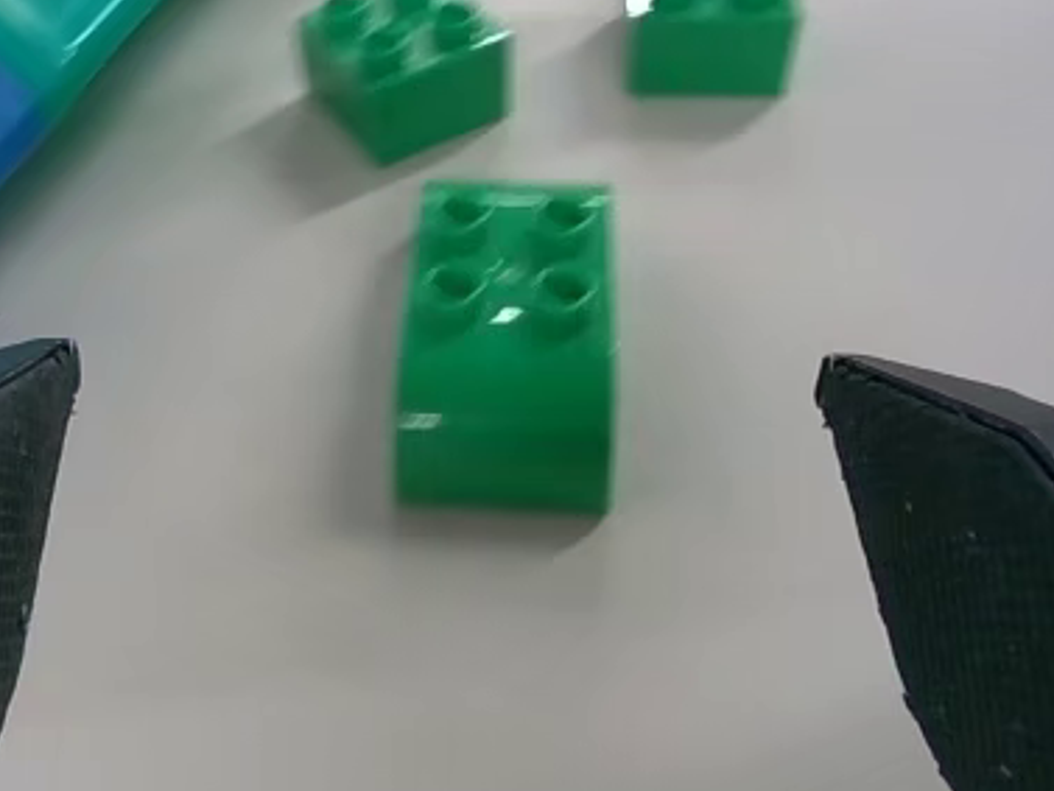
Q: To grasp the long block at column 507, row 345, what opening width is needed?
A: 0.029 meters, roughly.
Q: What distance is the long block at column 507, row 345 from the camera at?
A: The long block at column 507, row 345 sits about 0.155 meters away.
